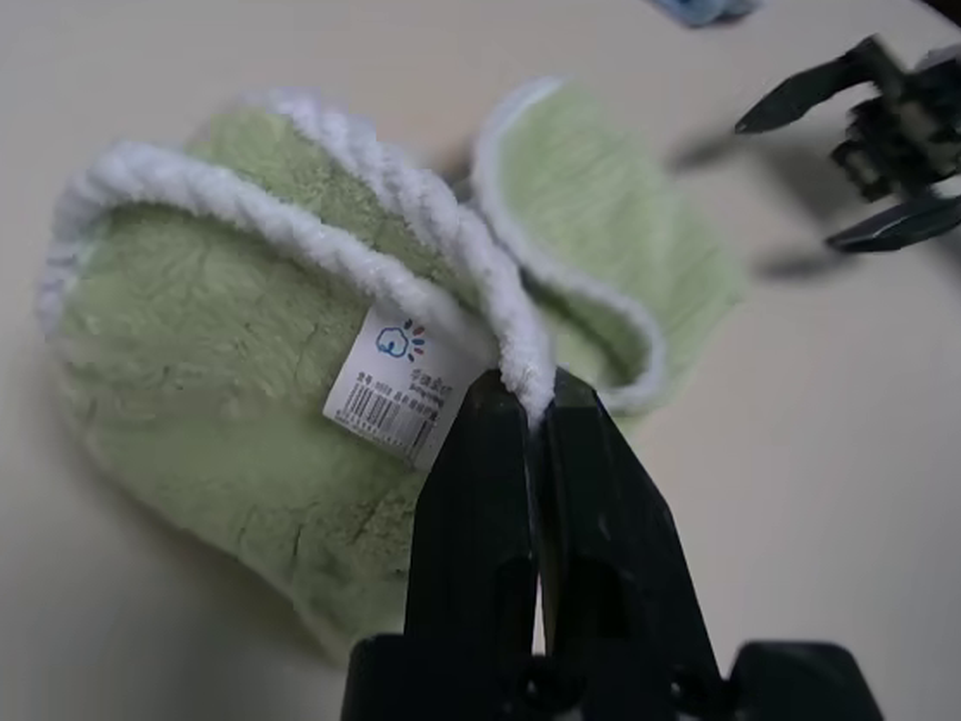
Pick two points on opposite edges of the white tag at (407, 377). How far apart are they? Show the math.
Real span: about 2.4 cm
Opposite edges: (373, 440), (434, 329)
Span in pixels = sqrt((434 - 373)^2 + (440 - 329)^2) = 127 px
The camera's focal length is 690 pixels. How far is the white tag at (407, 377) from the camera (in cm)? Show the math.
Depth = focal length * real span / span in pixels = 690 * 2.4 / 127 = 13.0 cm
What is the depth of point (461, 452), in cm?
9.0
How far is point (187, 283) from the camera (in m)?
0.124
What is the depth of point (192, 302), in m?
0.124
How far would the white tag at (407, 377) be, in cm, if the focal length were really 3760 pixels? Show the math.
Depth = focal length * real span / span in pixels = 3760 * 2.4 / 127 = 71.1 cm
